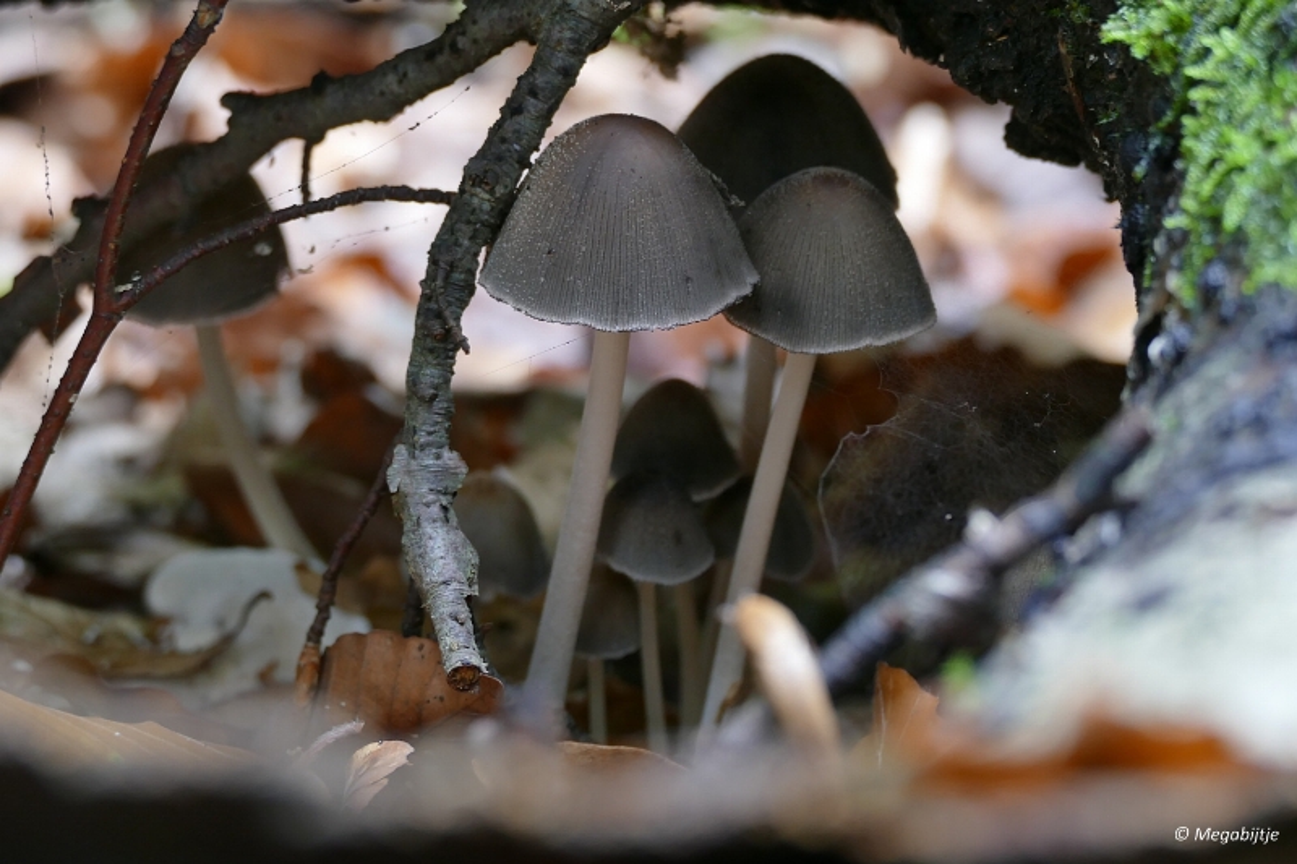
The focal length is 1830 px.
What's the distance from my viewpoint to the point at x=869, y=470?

0.299 metres

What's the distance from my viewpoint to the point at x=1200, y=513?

0.172 metres

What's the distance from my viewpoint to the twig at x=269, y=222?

0.245 metres

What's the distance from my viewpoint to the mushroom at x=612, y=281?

0.233 metres

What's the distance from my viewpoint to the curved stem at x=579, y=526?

0.264 metres

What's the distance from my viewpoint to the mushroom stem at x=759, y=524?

0.271 metres

